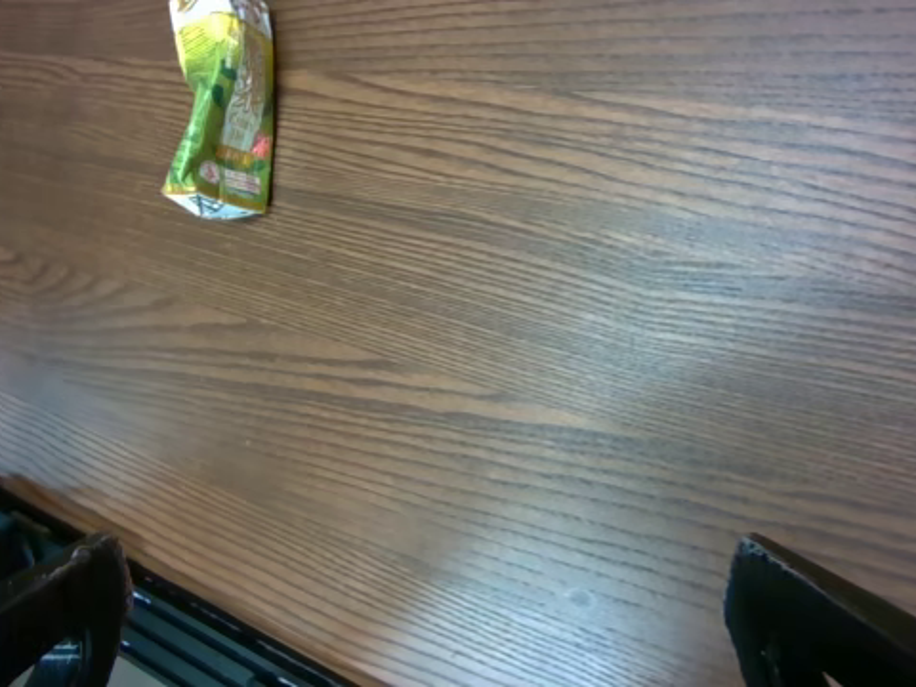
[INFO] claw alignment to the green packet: 4.9 inches left, then 0.3 inches up
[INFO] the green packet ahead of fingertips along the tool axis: 12.1 inches
